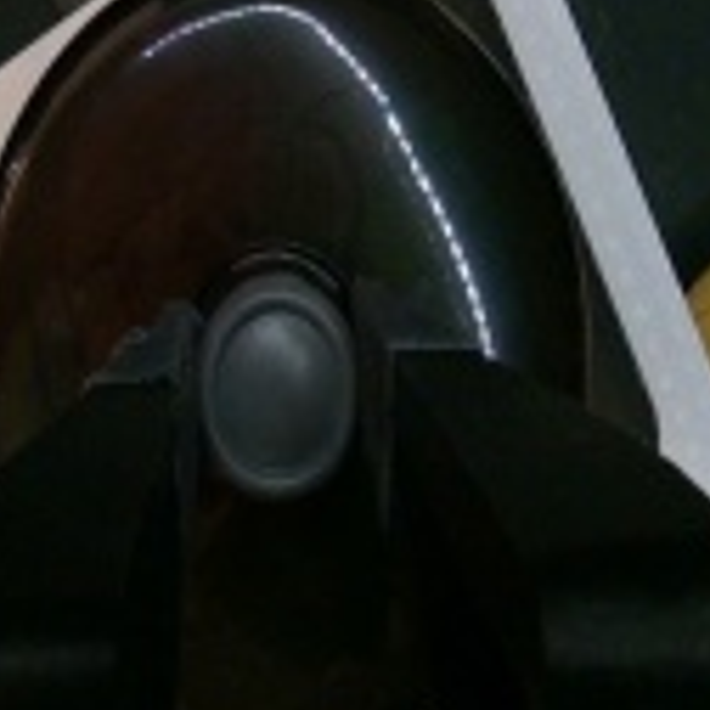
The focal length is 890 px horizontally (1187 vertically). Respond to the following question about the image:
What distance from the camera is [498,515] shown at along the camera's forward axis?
0.087 meters

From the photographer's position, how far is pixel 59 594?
7.4cm

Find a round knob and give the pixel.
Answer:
(278, 385)

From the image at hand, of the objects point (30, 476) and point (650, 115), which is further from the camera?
point (650, 115)

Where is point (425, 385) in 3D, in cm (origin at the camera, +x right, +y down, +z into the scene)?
(0.8, 0.3, 11.0)

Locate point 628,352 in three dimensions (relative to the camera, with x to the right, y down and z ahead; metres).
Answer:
(0.057, -0.001, 0.198)

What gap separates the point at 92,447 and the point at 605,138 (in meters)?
0.139

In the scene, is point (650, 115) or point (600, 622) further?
point (650, 115)

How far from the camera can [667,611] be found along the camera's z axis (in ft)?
0.256

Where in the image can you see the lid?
[245, 109]

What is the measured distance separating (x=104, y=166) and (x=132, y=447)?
2.27 inches

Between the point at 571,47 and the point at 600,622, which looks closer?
the point at 600,622

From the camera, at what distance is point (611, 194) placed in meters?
0.198

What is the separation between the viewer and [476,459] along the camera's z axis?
9.5 centimetres

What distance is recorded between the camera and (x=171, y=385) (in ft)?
0.359

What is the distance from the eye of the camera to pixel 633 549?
0.081 meters

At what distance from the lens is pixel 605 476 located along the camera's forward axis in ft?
0.298

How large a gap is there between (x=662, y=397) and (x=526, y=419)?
0.108m

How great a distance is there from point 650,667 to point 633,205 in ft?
0.436
